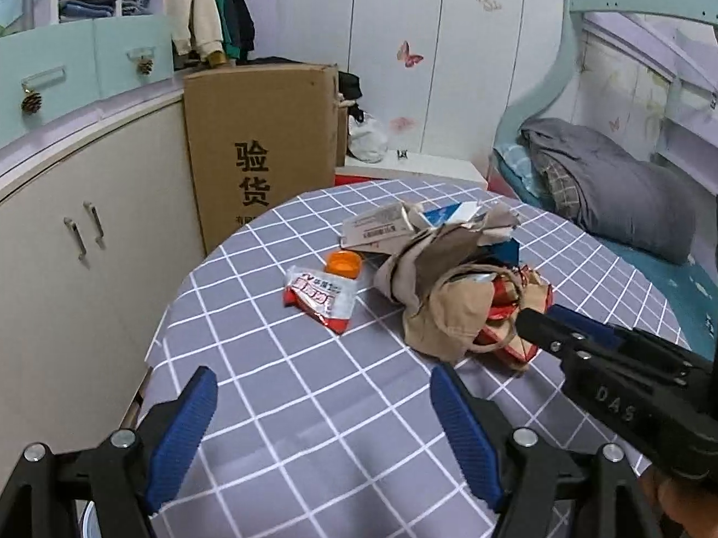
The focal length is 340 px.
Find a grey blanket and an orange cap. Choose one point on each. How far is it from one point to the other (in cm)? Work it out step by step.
Grey blanket: pixel (604, 189), depth: about 85.1 cm
Orange cap: pixel (343, 263), depth: about 28.7 cm
Difference across the image: about 104.2 cm
Depth difference = 85.1 - 28.7 = 56.4 cm
Straight-line distance = sqrt(difference across the image^2 + depth difference^2) = sqrt(104.2^2 + 56.4^2) = 118.5 cm
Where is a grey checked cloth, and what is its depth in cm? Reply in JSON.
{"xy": [331, 408], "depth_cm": 19.5}
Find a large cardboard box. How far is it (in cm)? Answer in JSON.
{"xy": [260, 151], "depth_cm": 94.8}
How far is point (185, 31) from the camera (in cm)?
82.5
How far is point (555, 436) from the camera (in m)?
0.168
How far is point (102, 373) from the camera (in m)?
0.695
